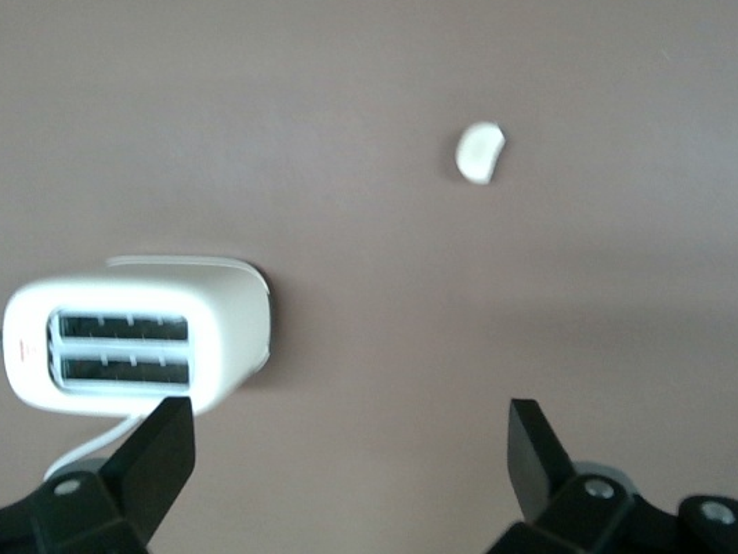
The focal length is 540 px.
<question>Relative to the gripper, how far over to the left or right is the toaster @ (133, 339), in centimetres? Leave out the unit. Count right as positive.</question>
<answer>-23.9</answer>
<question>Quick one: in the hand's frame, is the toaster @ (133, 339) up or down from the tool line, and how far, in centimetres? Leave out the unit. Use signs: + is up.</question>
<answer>-8.0</answer>
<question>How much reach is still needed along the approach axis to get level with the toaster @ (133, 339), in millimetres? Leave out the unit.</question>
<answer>359</answer>
